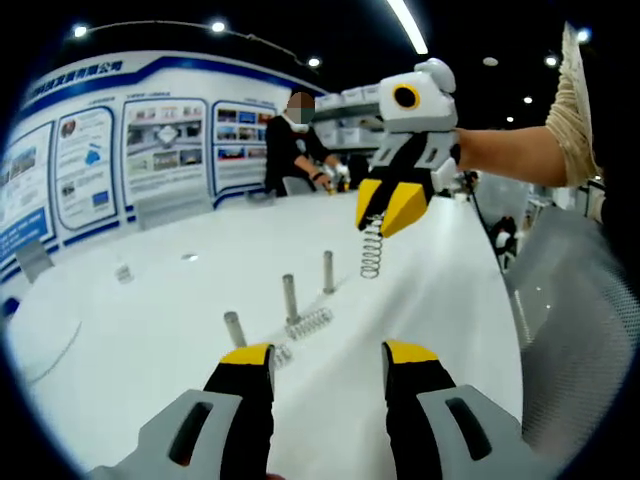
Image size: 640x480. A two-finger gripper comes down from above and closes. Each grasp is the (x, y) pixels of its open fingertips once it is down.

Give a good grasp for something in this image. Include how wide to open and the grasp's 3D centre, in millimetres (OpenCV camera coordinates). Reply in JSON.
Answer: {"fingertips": [[276, 293], [307, 309]], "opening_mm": 50, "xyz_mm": [-36, 60, 222]}

